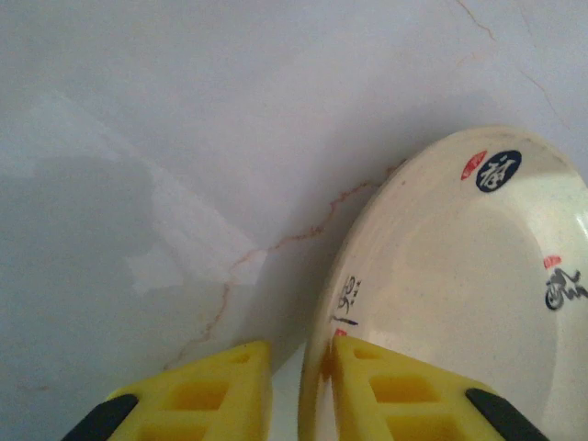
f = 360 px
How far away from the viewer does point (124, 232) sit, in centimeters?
I'd estimate 7.2 cm.
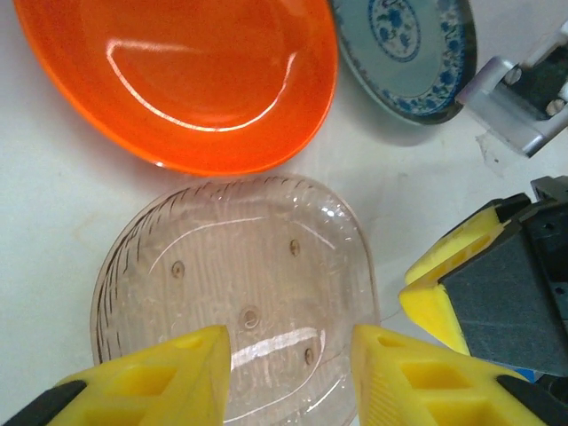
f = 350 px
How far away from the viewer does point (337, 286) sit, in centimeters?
I'd estimate 21.1 cm.
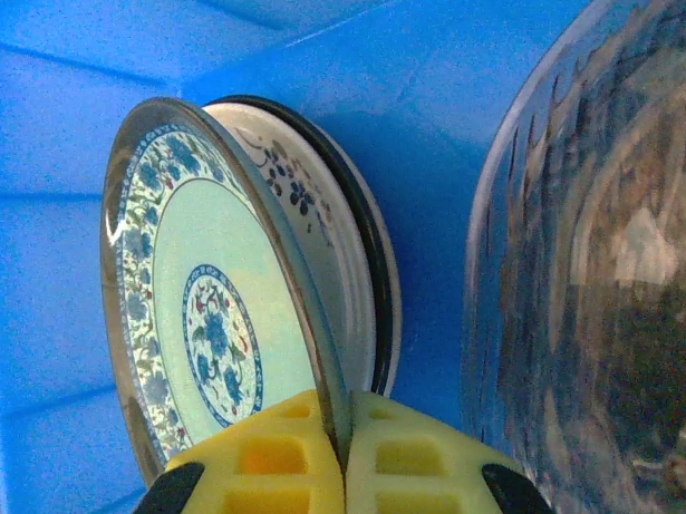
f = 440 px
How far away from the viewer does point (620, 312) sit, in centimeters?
I'd estimate 10.0 cm.
